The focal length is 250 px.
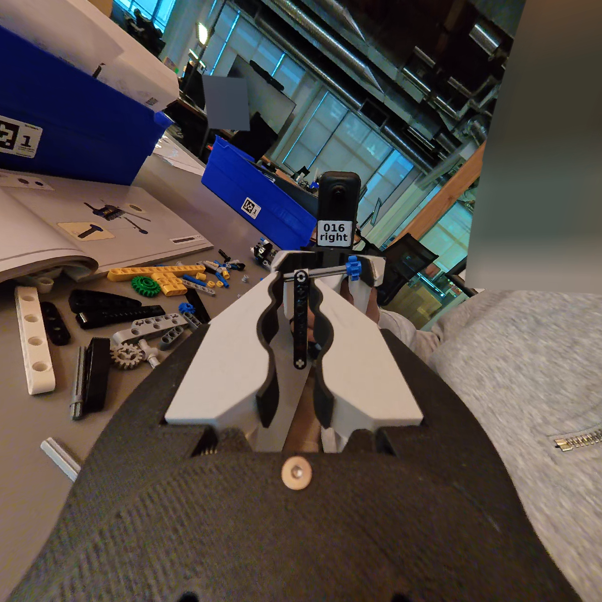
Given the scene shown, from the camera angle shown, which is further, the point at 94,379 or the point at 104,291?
the point at 104,291

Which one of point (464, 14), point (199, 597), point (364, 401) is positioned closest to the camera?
point (199, 597)

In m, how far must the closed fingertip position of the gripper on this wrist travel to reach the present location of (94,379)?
0.121

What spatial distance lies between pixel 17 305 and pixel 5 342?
0.024 metres

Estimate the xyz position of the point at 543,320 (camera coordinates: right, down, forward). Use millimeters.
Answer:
(203, 16, 212)

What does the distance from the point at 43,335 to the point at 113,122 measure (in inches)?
9.43

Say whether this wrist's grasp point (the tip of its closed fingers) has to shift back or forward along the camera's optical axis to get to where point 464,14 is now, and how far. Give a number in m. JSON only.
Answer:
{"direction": "forward", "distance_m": 2.534}

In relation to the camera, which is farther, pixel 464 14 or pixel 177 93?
pixel 464 14

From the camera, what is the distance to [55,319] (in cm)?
15.0

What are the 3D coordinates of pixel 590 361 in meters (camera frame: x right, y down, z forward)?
(0.194, 0.041, 0.169)

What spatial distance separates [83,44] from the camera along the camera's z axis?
19.4 cm

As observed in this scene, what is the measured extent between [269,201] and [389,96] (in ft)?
17.523

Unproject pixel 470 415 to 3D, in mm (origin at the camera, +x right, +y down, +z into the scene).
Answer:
(44, 30, 65)

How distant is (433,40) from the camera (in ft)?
10.641

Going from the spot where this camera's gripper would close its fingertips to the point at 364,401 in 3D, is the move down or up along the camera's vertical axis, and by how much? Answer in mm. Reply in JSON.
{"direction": "down", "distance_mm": 42}

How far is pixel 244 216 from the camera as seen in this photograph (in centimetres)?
57.9

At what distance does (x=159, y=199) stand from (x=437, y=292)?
207.31 inches

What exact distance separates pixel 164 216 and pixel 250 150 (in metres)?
2.522

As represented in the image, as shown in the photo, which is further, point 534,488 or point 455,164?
point 455,164

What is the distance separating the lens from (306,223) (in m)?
0.544

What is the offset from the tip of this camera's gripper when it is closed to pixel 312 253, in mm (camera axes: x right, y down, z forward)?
(11, -29, 78)

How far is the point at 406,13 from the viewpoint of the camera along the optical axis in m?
3.209

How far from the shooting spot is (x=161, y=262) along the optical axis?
0.859 feet

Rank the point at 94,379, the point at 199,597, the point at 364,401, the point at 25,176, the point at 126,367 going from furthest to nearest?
the point at 25,176 → the point at 126,367 → the point at 94,379 → the point at 364,401 → the point at 199,597

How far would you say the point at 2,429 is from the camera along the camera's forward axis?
4.12 inches

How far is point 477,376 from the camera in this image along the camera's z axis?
0.213m

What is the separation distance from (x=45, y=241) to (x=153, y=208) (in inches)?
7.63
